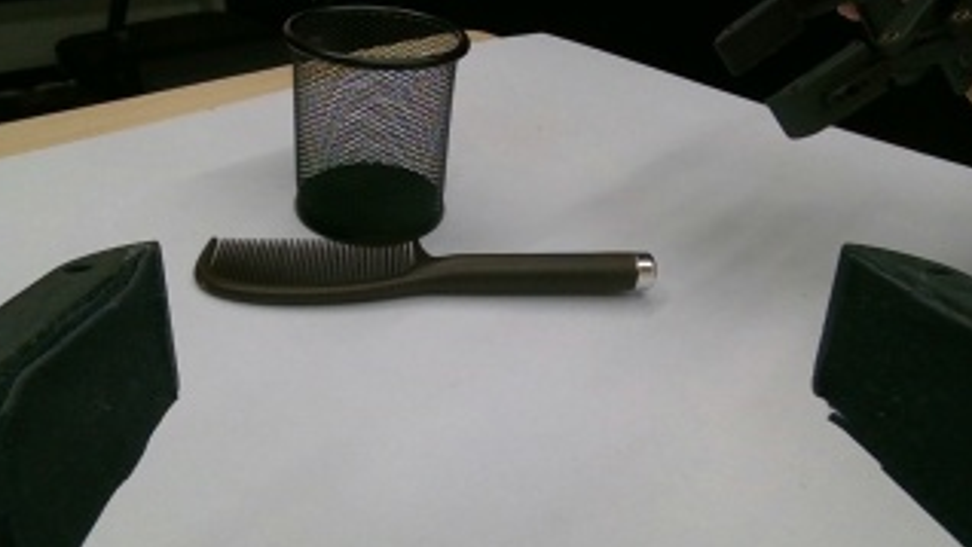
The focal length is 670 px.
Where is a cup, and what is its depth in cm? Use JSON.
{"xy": [377, 181], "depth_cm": 32.8}
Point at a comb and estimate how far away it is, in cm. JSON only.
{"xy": [252, 270], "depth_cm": 31.3}
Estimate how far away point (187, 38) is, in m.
1.240
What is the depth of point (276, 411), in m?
0.250
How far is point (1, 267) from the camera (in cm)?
30.4
